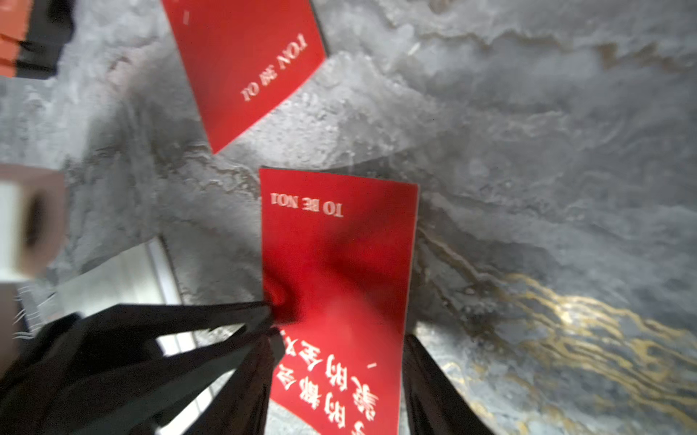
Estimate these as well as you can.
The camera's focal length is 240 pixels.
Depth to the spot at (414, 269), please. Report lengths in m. 0.105 m
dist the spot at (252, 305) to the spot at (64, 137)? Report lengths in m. 0.313 m
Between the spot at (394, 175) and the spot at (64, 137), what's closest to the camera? the spot at (394, 175)
